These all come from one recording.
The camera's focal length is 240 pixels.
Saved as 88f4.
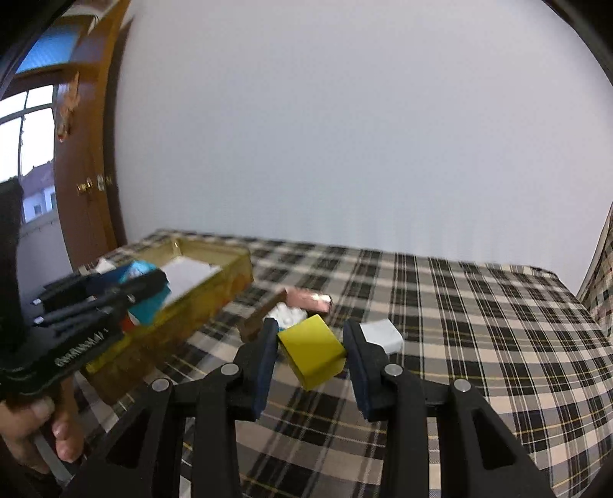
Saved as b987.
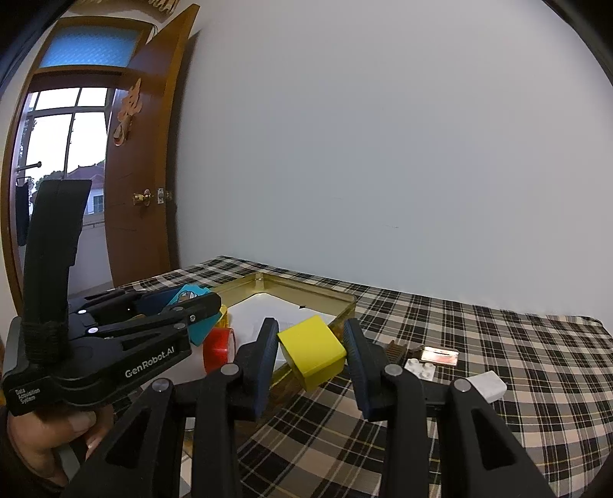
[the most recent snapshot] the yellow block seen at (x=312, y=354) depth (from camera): 98 mm
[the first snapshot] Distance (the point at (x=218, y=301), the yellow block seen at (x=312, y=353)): 209 mm
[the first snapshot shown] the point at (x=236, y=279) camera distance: 306 mm
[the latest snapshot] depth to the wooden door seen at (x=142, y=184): 678 mm
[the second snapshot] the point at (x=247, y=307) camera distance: 371 mm
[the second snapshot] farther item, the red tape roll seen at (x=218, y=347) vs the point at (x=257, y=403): The red tape roll seen at (x=218, y=347)
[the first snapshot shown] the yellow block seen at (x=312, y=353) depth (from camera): 99 mm
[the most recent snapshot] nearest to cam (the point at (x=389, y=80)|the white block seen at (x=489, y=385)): The white block seen at (x=489, y=385)
